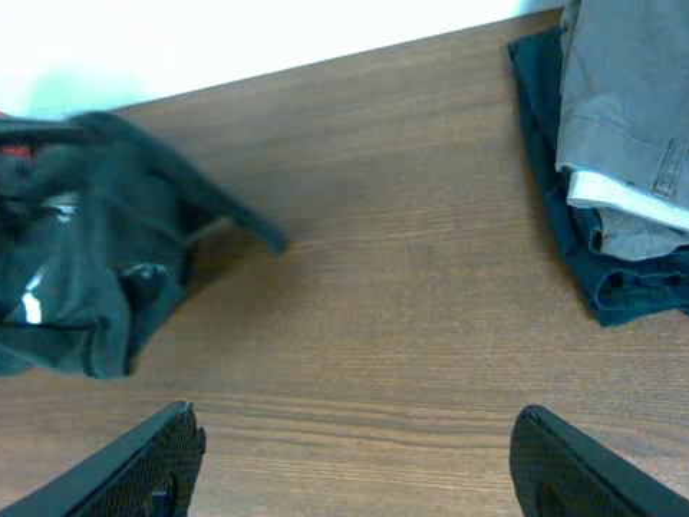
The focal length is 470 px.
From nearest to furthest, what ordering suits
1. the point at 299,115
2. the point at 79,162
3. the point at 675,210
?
the point at 79,162 → the point at 675,210 → the point at 299,115

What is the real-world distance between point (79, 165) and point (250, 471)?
26.7 cm

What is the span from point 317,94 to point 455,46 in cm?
15.9

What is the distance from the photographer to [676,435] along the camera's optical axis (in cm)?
29.9

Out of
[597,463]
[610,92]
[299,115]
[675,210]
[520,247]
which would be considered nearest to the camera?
[597,463]

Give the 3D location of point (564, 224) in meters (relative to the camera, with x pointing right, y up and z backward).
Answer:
(0.167, 0.026, -0.349)

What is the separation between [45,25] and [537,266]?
23.09 inches

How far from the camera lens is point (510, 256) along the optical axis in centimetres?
38.4

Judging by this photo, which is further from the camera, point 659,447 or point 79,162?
point 659,447

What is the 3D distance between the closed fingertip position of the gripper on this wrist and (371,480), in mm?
289

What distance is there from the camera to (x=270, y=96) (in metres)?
0.557

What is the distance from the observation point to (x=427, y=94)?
48.0 cm

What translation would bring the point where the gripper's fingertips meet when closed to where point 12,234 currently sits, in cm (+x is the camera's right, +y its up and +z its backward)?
(-17.7, 4.7, -15.2)

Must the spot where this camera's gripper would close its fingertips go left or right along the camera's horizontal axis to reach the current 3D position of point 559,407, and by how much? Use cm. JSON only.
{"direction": "right", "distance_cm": 15.1}

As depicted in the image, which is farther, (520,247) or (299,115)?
(299,115)

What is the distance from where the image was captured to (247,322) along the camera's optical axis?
443 mm

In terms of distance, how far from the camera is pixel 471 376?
356 mm

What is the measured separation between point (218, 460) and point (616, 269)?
34.4cm

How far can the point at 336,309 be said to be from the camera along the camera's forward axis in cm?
41.7

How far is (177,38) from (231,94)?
8.5cm

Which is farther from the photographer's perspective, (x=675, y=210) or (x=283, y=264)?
(x=283, y=264)

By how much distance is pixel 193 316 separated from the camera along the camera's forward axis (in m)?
0.467

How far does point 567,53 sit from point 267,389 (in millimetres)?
366

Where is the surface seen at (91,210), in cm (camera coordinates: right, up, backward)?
(-14.7, 2.8, -27.3)

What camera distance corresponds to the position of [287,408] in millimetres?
396

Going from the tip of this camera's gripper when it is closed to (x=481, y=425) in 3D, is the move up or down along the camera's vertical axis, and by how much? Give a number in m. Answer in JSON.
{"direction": "down", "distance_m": 0.089}

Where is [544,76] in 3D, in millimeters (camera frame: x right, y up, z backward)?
(174, 157, -397)
